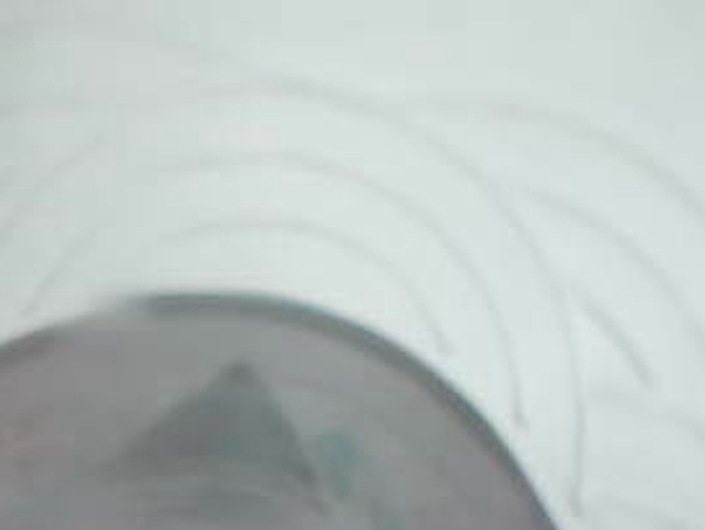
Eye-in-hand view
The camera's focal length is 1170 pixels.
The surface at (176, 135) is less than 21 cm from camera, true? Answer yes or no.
No.
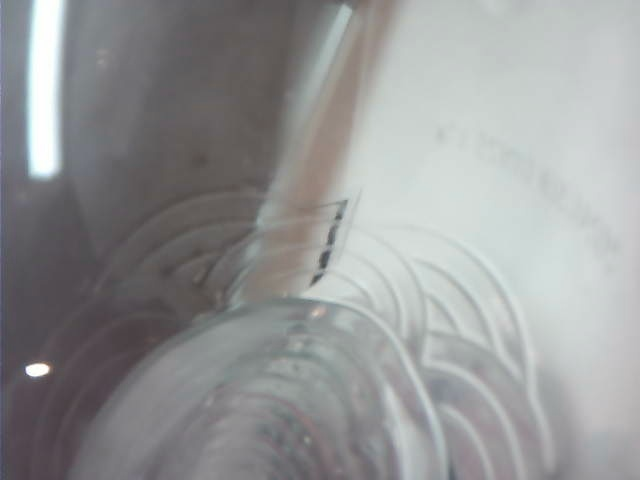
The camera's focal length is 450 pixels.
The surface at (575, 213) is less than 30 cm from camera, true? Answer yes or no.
Yes.
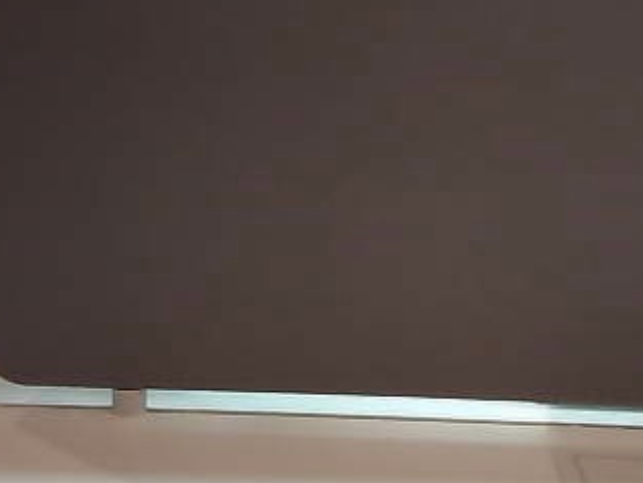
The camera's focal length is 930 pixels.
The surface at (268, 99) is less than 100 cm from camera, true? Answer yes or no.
Yes.
